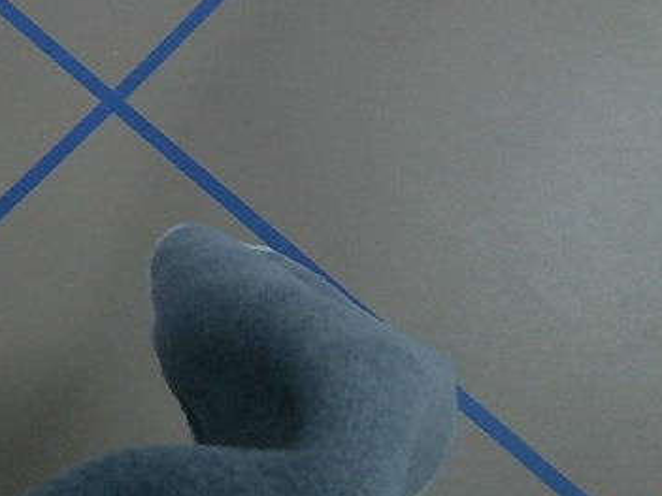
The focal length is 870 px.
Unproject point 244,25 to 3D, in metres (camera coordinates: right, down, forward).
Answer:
(-0.055, -0.143, 0.551)

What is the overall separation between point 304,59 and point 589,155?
18.8 centimetres

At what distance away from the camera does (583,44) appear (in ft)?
1.922

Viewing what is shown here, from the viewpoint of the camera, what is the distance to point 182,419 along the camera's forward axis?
0.482 m

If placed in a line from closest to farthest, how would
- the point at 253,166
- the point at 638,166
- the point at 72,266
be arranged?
the point at 72,266
the point at 253,166
the point at 638,166

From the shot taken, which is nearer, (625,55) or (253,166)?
(253,166)

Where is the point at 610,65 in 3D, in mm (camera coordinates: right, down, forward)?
(180, -120, 585)

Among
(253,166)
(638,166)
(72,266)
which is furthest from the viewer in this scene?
(638,166)

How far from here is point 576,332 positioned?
1.749 feet

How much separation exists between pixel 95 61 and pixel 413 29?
0.207m

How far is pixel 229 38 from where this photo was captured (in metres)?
0.547

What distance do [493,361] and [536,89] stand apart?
178 millimetres

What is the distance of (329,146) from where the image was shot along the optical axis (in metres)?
0.539

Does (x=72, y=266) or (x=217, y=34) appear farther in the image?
(x=217, y=34)

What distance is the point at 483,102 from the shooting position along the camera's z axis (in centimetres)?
56.3

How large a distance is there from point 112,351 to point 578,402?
265 millimetres

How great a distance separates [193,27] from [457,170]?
189 mm

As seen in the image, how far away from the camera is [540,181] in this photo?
21.86 inches

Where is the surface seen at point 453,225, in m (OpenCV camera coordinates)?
(0.073, -0.014, 0.539)

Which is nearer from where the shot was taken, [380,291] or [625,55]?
[380,291]

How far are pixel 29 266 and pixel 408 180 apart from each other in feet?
0.764

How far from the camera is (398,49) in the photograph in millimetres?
564

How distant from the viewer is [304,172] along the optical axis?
1.745 feet
